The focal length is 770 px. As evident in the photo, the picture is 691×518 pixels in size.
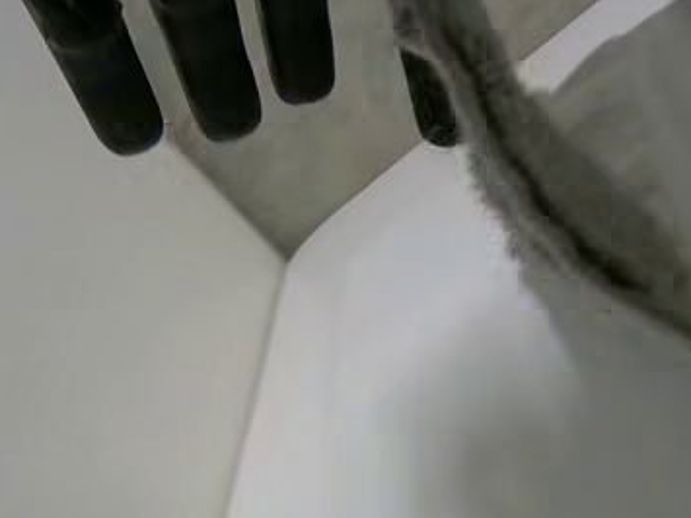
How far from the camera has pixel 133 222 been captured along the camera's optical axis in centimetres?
54.1

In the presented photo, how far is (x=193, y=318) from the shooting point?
52.3cm

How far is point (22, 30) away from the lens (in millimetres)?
588

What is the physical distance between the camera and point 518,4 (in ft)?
1.991

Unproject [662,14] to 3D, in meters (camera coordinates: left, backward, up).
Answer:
(-0.199, -0.466, 0.154)

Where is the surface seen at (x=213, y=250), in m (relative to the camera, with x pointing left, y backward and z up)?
(0.099, -0.598, 0.006)

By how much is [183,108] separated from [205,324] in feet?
0.693

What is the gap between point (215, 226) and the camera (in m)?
0.624

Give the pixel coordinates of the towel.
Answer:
(639, 182)

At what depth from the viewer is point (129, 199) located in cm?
55.6

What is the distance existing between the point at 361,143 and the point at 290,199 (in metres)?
0.079

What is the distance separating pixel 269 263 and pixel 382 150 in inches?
5.31

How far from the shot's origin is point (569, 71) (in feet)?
1.693

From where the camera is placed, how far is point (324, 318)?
0.495 metres
